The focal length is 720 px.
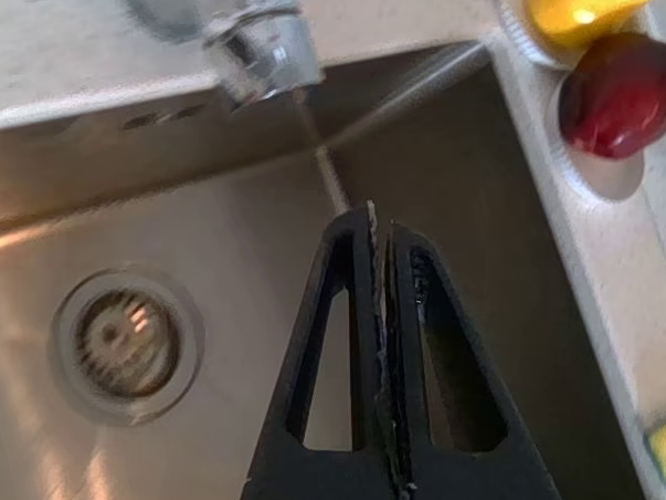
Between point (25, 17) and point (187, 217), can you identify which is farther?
point (187, 217)

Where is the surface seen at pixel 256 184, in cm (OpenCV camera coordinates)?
(-6.8, -5.8, 63.5)

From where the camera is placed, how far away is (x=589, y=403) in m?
0.553

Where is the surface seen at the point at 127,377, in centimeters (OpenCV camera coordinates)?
(-15.2, 9.5, 52.4)

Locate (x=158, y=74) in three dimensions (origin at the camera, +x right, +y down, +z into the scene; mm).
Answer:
(-86, -86, 352)

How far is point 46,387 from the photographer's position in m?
0.487

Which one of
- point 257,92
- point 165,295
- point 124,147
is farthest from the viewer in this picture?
point 165,295

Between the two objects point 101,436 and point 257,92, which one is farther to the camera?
point 101,436

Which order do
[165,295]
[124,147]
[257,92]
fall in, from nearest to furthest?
[257,92] < [124,147] < [165,295]

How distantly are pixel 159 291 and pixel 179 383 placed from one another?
0.239 feet

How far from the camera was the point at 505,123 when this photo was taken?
21.42 inches

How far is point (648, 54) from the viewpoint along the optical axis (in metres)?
0.493

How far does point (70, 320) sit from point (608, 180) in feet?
1.339

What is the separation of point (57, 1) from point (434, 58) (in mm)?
287

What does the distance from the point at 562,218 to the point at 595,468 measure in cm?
19.8

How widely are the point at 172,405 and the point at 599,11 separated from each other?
0.418m

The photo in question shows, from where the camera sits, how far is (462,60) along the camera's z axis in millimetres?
548

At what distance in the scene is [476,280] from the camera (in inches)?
23.54

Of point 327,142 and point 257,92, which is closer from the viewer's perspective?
point 257,92

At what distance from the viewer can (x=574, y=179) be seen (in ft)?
1.768

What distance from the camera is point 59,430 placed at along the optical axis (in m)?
0.485

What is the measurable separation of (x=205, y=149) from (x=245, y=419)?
8.55 inches

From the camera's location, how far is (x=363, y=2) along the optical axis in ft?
1.520
